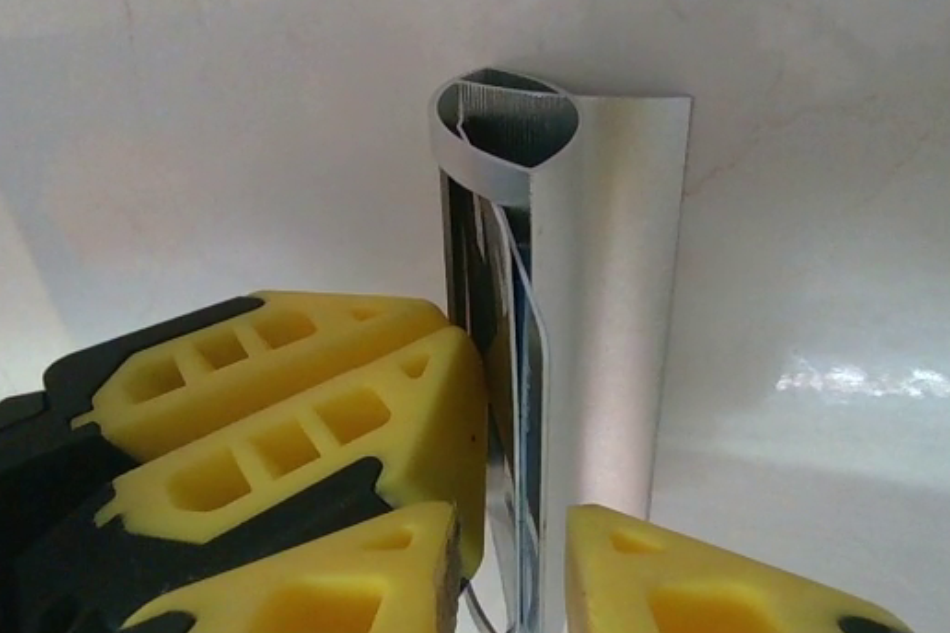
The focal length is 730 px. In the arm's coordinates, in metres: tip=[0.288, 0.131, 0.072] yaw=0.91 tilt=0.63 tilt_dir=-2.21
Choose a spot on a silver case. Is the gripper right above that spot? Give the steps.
Silver case: pixel (615, 295)
Going straight down, the gripper lands at: (701, 337)
Offset right in the image ≈ -0.012 m
Offset up in the image ≈ 0.011 m
Image right, in the arm's axes = (cos(yaw), sin(yaw)) = (cos(0.91), sin(0.91)) = (0.614, 0.790)
Image up, in the arm's axes = (-sin(yaw), cos(yaw)) = (-0.790, 0.614)
Move = offset right * image right + offset up * image up = -0.012 * (0.614, 0.790) + 0.011 * (-0.790, 0.614) = (-0.016, -0.003) m
Target = tip + move = (0.288, 0.131) + (-0.016, -0.003) = (0.272, 0.128) m
Length of the move = sqrt((-0.016)^2 + (-0.003)^2) = 0.016 m
Lined up (within 0.02 m)? 0.016 < 0.02, so yes
